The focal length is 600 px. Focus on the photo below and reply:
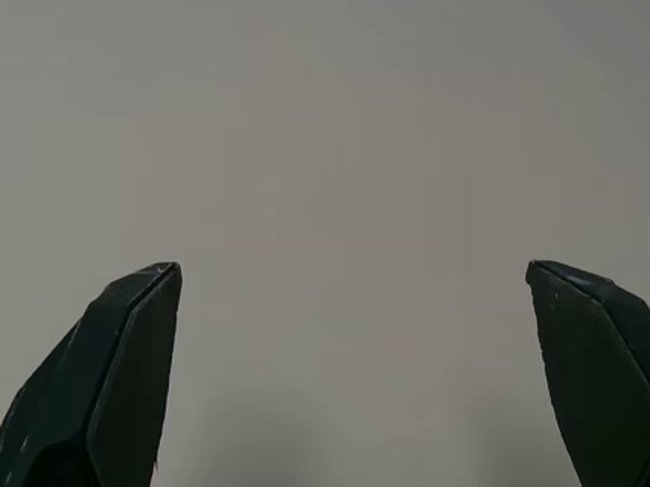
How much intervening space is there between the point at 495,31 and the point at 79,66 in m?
0.281

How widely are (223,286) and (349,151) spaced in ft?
0.349

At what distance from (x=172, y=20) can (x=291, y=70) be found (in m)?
0.086

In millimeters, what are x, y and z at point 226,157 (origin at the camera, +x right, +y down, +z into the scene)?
(-45, -39, 270)

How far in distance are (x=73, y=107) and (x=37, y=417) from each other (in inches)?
9.29

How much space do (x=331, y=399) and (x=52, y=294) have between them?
0.101 m

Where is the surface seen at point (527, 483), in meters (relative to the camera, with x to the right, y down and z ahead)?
(0.061, 0.072, 0.179)

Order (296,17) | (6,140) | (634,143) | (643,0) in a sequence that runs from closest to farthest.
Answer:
(6,140), (634,143), (296,17), (643,0)

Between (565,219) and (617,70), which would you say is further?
(617,70)

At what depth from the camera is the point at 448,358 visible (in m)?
0.208

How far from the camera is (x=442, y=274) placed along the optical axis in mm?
238

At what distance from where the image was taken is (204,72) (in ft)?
1.053

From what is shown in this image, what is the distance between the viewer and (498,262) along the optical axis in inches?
9.79

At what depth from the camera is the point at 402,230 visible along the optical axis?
0.832 feet

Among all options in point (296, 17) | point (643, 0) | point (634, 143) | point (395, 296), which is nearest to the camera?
point (395, 296)

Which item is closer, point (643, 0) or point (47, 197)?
point (47, 197)

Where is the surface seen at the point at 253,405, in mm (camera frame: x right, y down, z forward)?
(-22, 50, 184)

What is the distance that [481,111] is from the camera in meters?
0.337

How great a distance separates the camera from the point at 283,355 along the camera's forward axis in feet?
0.652

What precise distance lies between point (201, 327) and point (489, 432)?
9.9 cm

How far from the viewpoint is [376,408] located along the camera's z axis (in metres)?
0.190

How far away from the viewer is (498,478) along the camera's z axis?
0.179 m

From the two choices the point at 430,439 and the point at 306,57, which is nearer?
the point at 430,439
